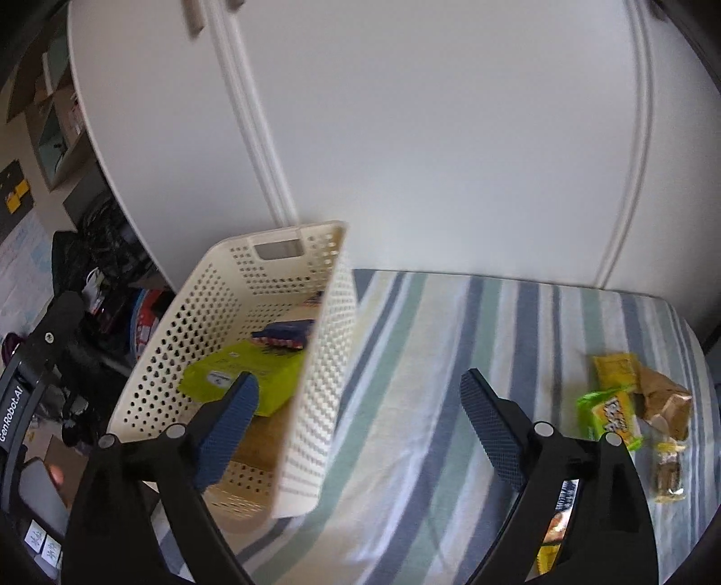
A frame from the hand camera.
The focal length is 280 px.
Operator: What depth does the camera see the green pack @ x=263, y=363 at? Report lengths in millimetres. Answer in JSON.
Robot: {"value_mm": 217}
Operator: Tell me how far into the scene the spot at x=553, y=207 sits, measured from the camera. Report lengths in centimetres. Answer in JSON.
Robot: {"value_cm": 24}
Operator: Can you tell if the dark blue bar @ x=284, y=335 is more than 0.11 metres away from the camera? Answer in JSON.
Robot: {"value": true}
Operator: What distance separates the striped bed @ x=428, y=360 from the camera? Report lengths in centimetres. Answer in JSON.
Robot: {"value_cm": 27}
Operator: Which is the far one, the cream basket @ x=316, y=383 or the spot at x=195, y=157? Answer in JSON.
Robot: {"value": "spot at x=195, y=157"}
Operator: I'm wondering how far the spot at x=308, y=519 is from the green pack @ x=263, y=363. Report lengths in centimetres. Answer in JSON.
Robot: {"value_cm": 15}
